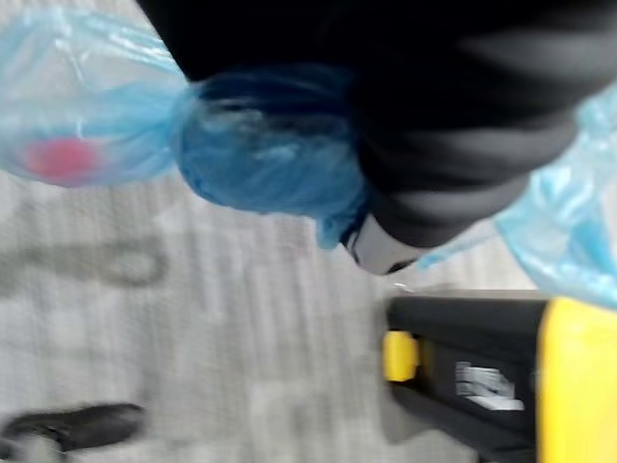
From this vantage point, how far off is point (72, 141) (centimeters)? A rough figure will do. 18 centimeters
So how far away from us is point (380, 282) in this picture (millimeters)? 783 millimeters
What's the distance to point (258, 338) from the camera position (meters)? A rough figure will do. 0.62 meters
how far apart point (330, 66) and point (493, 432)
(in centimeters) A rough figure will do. 66 centimeters
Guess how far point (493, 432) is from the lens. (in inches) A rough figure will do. 20 inches
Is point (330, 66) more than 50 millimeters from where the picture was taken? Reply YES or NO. YES
